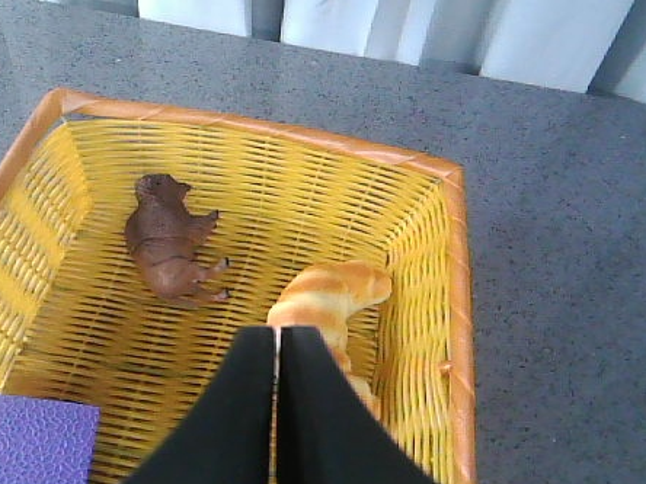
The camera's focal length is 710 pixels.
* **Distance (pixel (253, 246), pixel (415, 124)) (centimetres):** 19.5
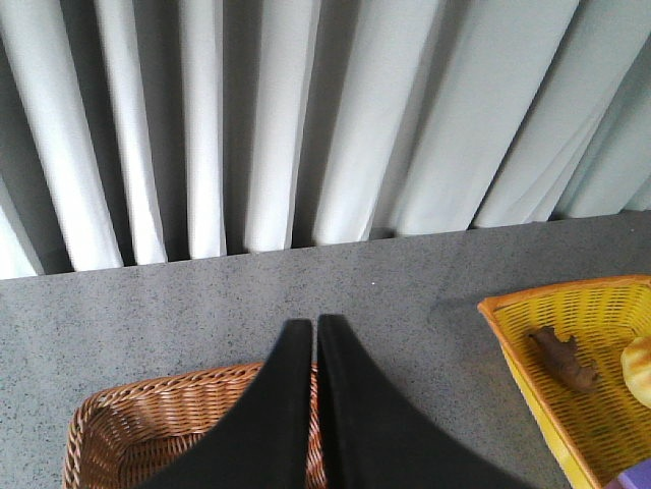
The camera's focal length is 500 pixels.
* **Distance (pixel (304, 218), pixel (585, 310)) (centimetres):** 40.4
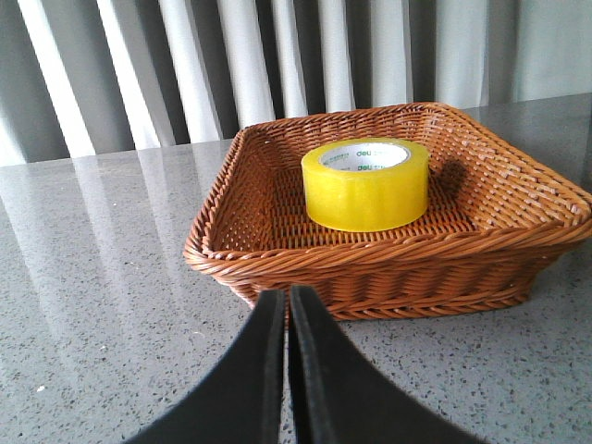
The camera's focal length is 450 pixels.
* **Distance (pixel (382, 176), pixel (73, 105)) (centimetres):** 59.0
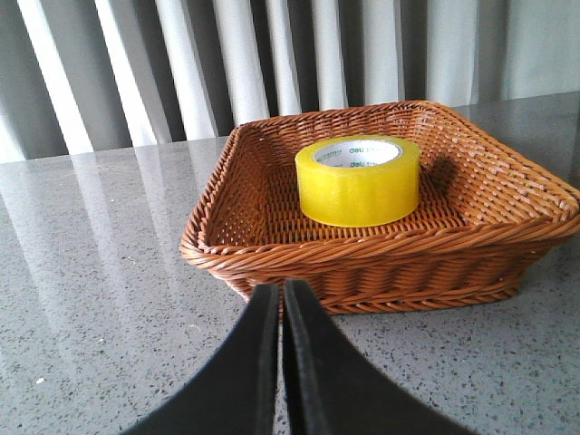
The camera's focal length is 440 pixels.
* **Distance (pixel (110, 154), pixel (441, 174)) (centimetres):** 55.1
